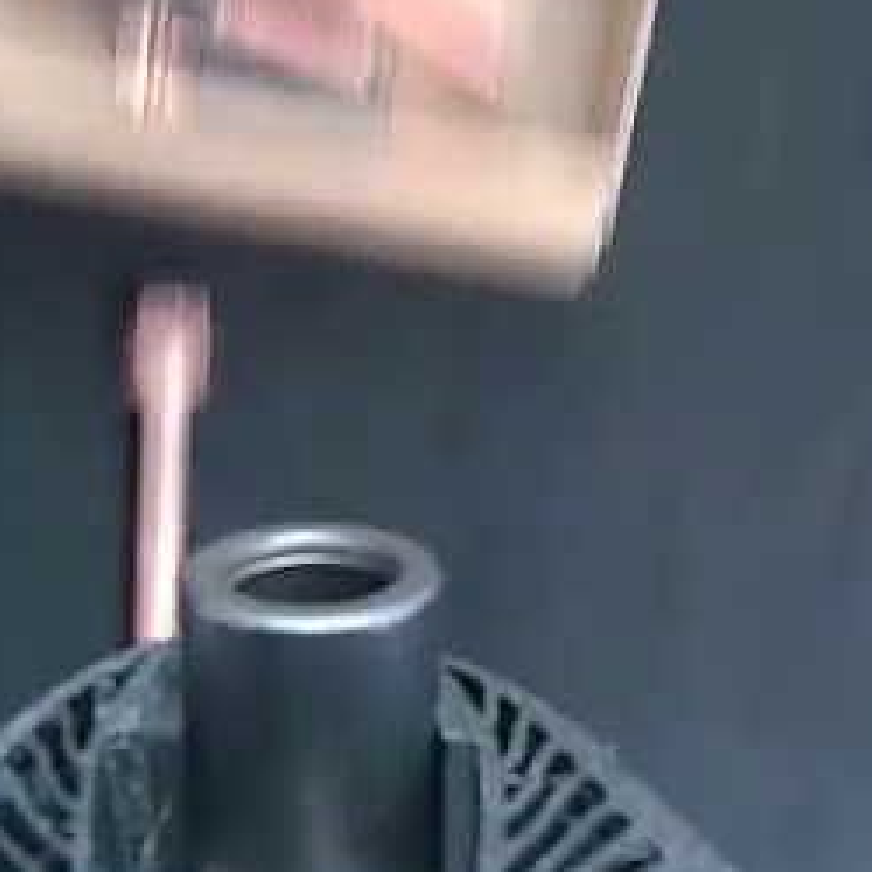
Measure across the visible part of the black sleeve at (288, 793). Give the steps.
True size ~ 2.0 cm
Edges: (180, 793), (439, 793)
Size in pixels = 439 - 180 = 259 px
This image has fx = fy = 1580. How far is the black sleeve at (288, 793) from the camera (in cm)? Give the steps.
Distance = focal length * true size / size in pixels = 1580 * 2.0 / 259 = 12.2 cm
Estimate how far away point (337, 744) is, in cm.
11.7
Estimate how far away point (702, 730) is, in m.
0.305
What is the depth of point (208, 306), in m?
0.315
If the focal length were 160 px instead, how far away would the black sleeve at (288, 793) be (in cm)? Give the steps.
Distance = focal length * true size / size in pixels = 160 * 2.0 / 259 = 1.2 cm
